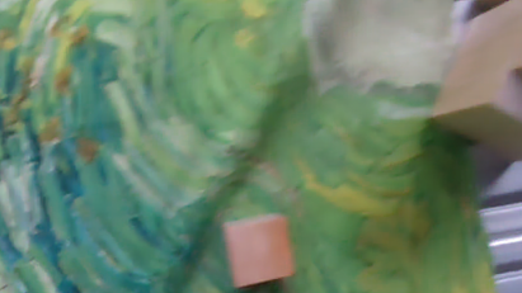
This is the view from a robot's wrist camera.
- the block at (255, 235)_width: 3.3 centimeters.
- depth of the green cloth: 30.8 centimeters.
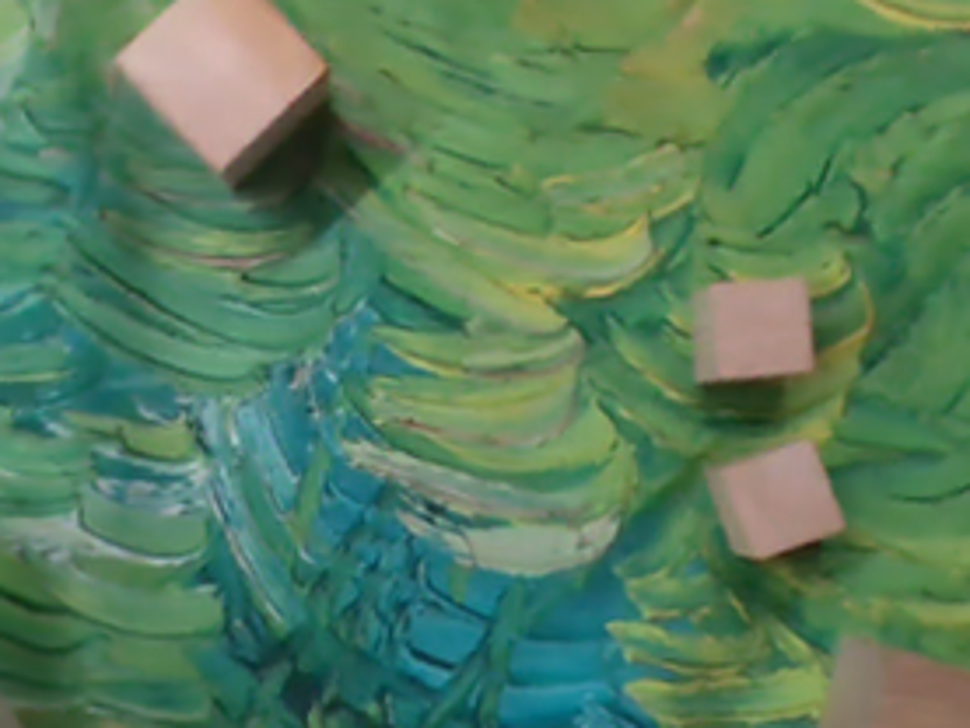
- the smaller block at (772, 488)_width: 2.2 centimeters.
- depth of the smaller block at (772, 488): 32.0 centimeters.
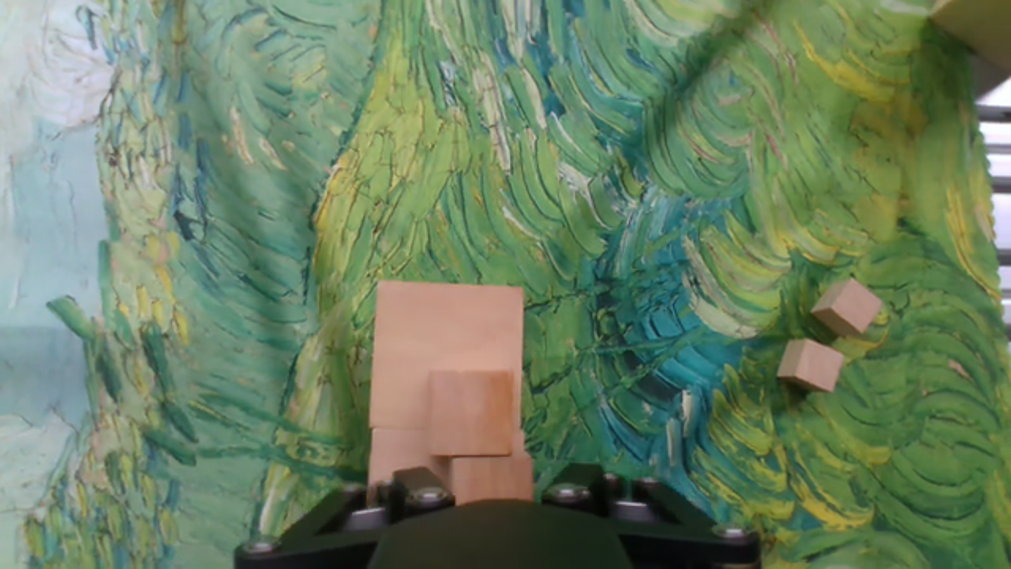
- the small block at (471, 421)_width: 2.9 centimeters.
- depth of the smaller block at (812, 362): 34.7 centimeters.
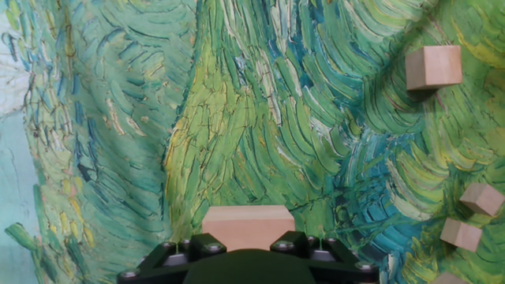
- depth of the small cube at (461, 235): 29.7 centimeters.
